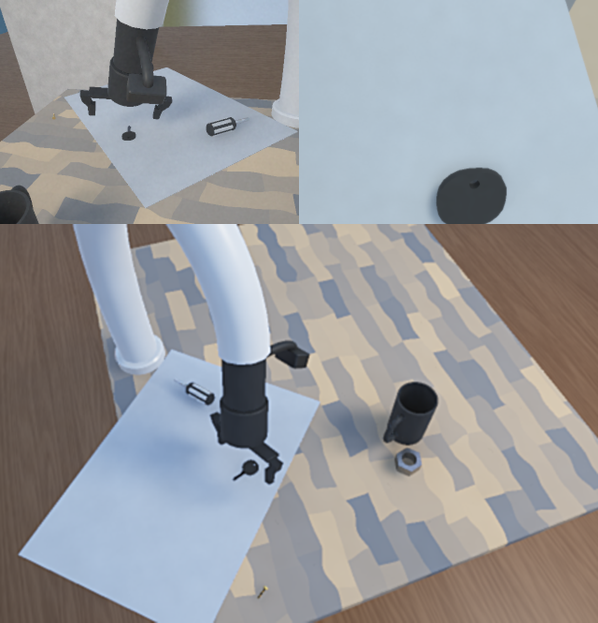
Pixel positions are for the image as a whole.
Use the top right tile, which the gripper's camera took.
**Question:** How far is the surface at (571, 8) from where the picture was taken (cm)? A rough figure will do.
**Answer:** 15 cm or so.

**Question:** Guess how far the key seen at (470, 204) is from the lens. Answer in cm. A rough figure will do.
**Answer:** 18 cm from the camera.

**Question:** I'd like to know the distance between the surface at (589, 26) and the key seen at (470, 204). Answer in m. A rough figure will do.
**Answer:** Roughly 0.08 m in a straight line.

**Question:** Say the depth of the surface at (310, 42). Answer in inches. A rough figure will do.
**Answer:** It's about 6 in away.

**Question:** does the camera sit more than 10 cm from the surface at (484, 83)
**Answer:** yes

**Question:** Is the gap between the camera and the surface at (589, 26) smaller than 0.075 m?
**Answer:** no

